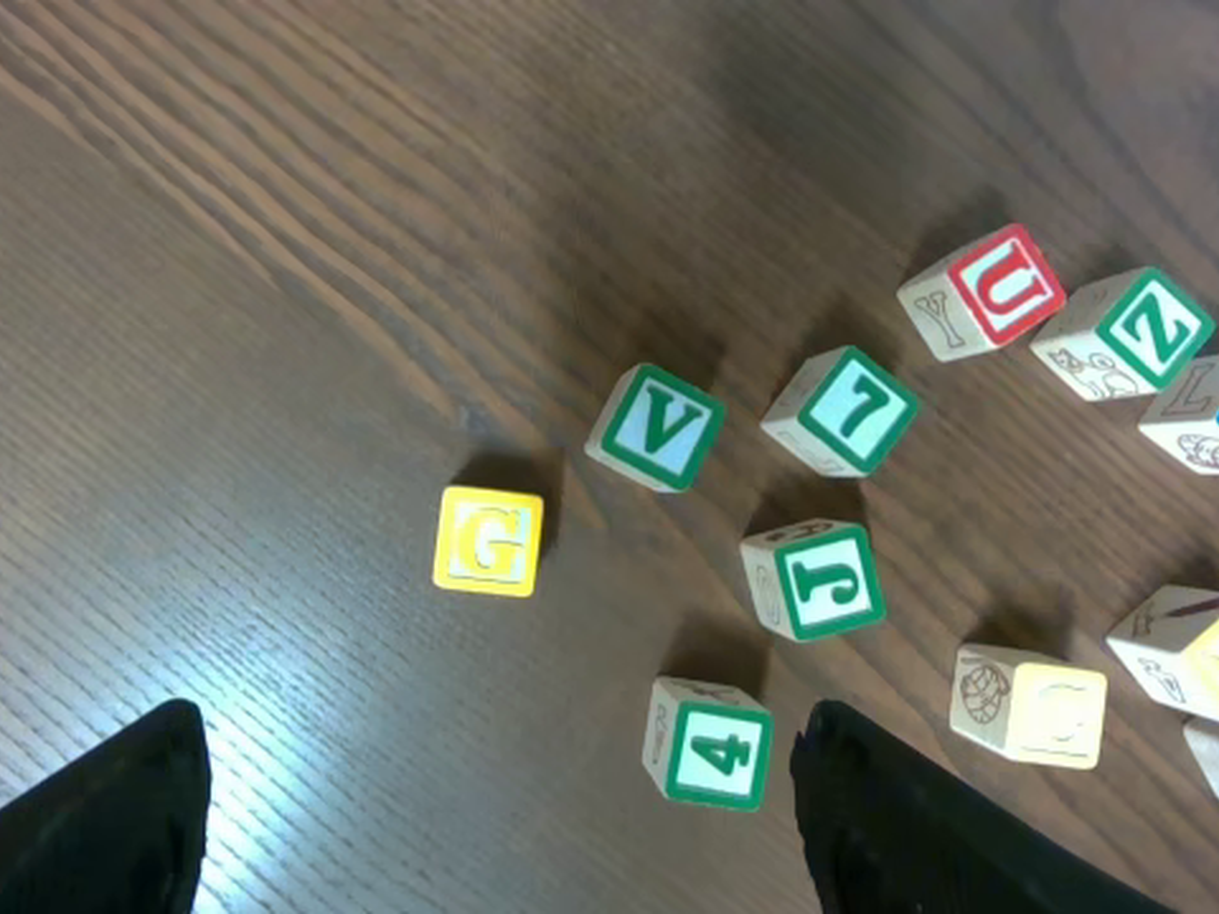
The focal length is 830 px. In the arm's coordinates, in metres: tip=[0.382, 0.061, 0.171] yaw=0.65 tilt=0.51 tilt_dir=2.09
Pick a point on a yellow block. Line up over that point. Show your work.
Yellow block: pixel (486, 549)
Going straight down, the gripper lands at: (454, 597)
Error right in the picture ≈ 0.009 m
Error up in the picture ≈ 0.014 m
Picture right, in the arm's axes = (cos(yaw), sin(yaw)) = (cos(0.65), sin(0.65)) = (0.796, 0.605)
Picture up, in the arm's axes = (-sin(yaw), cos(yaw)) = (-0.605, 0.796)
Move = error right · picture right + error up · picture up = 0.009 · (0.796, 0.605) + 0.014 · (-0.605, 0.796) = (-0.001, 0.017) m
Goal = tip + move = (0.382, 0.061) + (-0.001, 0.017) = (0.381, 0.078) m
Distance to move = √((-0.001)² + 0.017²) = 0.017 m
Already lined up (within 0.02 m)? 0.017 < 0.02, so yes
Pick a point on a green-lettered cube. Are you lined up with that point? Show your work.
Green-lettered cube: pixel (707, 740)
Going straight down, the gripper lands at: (454, 597)
Error right in the picture ≈ 0.077 m
Error up in the picture ≈ -0.042 m
Picture right, in the arm's axes = (cos(yaw), sin(yaw)) = (cos(0.65), sin(0.65)) = (0.796, 0.605)
Picture up, in the arm's axes = (-sin(yaw), cos(yaw)) = (-0.605, 0.796)
Move = error right · picture right + error up · picture up = 0.077 · (0.796, 0.605) + (-0.042) · (-0.605, 0.796) = (0.087, 0.013) m
Goal = tip + move = (0.382, 0.061) + (0.087, 0.013) = (0.469, 0.074) m
Distance to move = √(0.087² + 0.013²) = 0.088 m
Lined up (within 0.02 m)? 0.088 ≥ 0.02, so no
